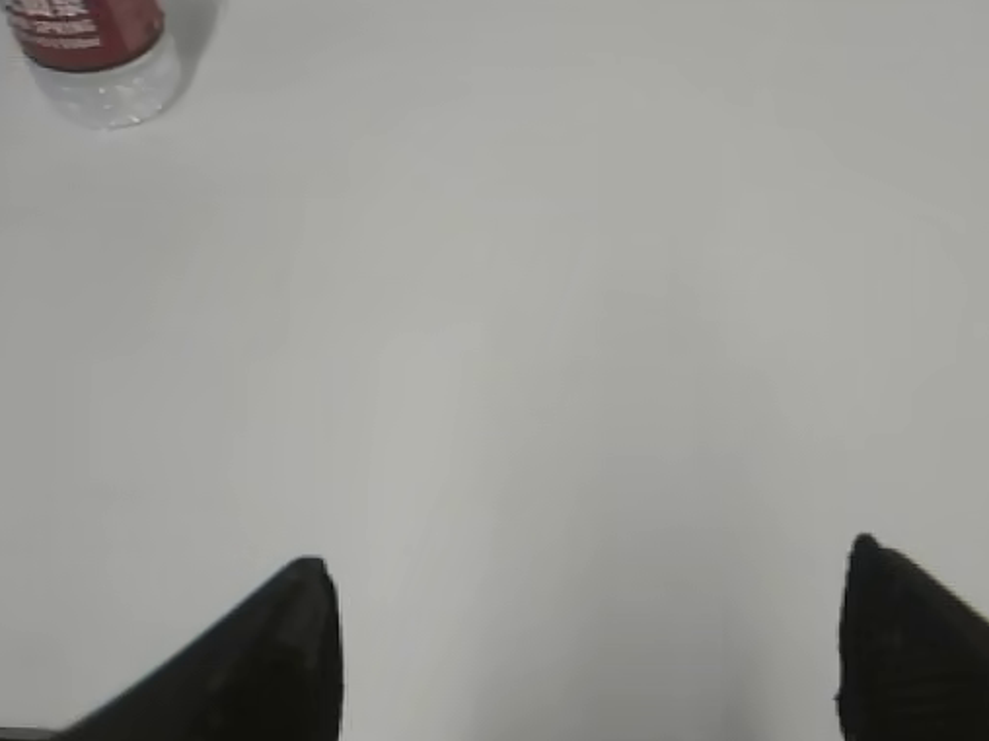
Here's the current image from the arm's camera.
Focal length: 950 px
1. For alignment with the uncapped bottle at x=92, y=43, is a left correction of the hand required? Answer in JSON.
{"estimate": true}
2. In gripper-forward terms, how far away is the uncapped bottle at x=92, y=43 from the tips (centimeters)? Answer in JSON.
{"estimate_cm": 36.4}
